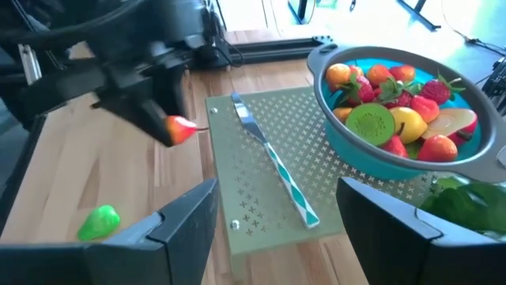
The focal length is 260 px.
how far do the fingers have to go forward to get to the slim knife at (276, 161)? 18.6 centimetres
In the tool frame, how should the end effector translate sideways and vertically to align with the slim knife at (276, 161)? right 1.1 centimetres, down 7.5 centimetres
